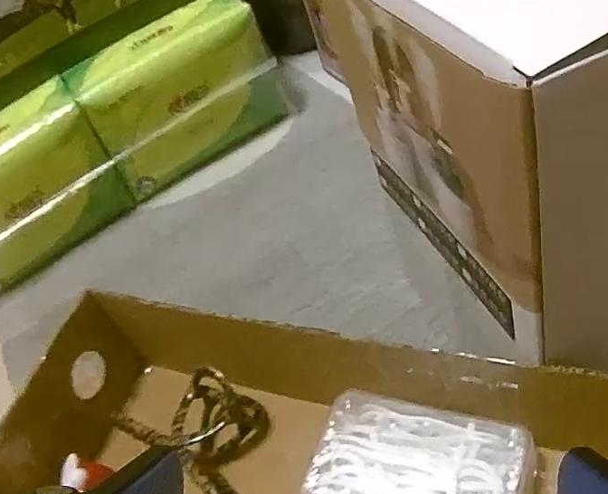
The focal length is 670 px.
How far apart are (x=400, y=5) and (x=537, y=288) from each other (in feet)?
0.313

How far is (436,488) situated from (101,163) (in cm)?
31.2

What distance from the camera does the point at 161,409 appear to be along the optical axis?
33.9 cm

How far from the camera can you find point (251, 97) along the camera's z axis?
0.470 m

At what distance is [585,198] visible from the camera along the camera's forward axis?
0.589ft

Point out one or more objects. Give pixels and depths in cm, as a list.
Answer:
- humidifier box (582,121): 16.1 cm

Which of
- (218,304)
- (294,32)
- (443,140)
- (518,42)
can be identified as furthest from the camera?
(294,32)

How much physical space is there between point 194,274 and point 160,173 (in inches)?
3.83

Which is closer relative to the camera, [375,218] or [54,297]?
[375,218]

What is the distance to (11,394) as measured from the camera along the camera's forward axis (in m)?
0.385

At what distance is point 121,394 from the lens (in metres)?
0.347

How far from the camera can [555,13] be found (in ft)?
0.523

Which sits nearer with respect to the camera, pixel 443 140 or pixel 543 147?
pixel 543 147

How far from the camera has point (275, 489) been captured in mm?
290

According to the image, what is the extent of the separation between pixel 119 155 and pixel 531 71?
0.347 m

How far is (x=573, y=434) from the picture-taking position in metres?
0.245

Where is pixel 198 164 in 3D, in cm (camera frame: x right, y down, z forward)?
(-7.7, -6.0, 48.6)

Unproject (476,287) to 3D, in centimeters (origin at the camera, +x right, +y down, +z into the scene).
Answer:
(6.4, 1.5, 24.8)
